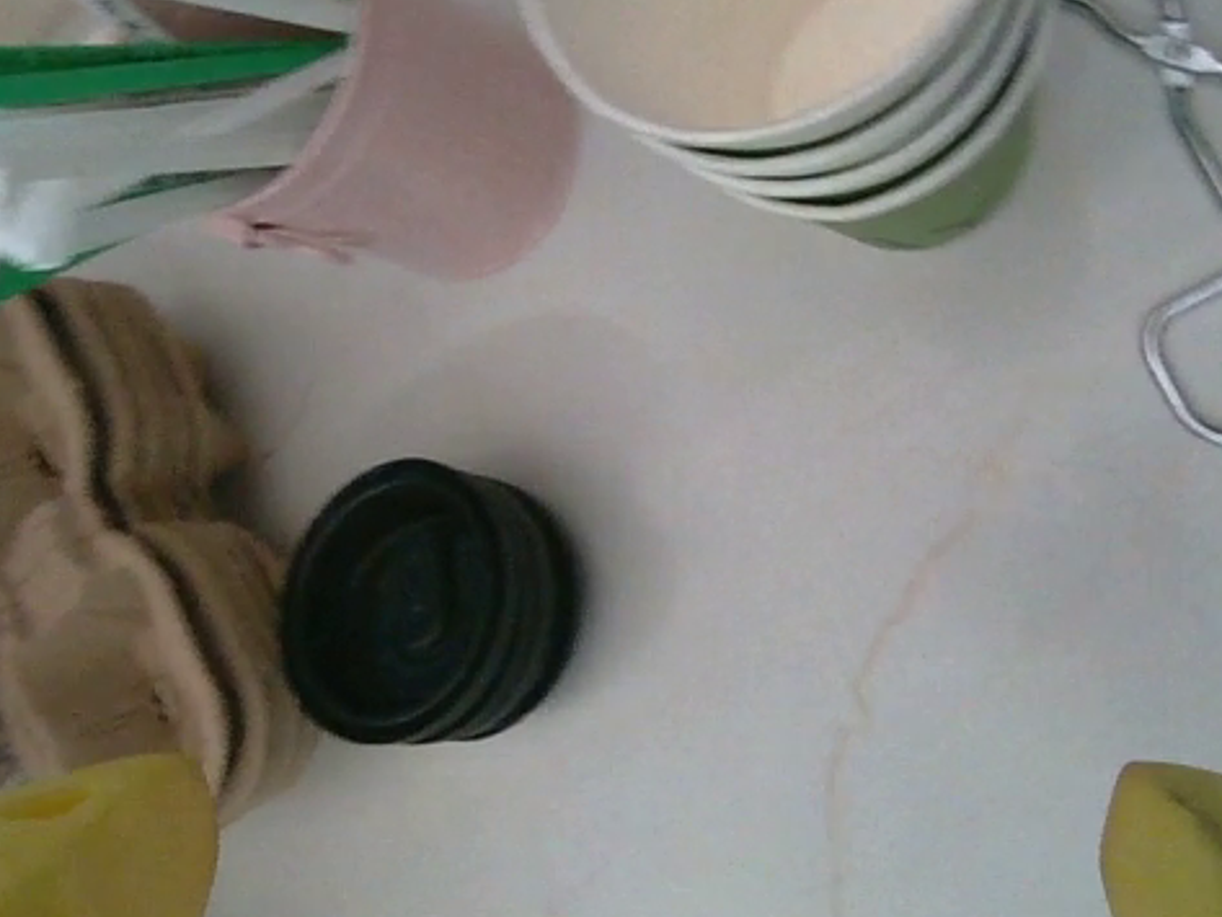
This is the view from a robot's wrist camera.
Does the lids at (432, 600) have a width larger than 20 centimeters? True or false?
false
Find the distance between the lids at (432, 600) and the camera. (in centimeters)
33.0 centimeters, roughly.
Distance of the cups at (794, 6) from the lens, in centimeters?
Maybe 26.0 centimeters.
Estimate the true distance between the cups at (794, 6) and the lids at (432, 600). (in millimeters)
About 208 millimeters apart.
